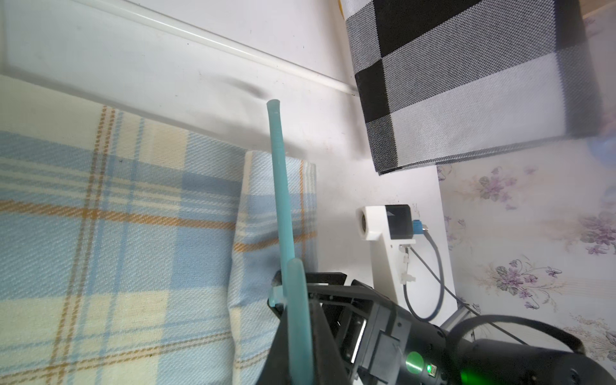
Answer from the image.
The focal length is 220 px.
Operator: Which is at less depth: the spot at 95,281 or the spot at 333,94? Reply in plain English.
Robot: The spot at 95,281 is nearer.
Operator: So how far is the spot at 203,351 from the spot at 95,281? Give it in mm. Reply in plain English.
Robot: Straight line: 107 millimetres.
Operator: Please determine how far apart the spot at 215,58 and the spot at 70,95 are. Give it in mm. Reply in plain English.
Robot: The distance is about 137 millimetres.
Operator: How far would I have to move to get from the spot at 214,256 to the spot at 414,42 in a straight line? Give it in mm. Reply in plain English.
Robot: 334 millimetres or so.
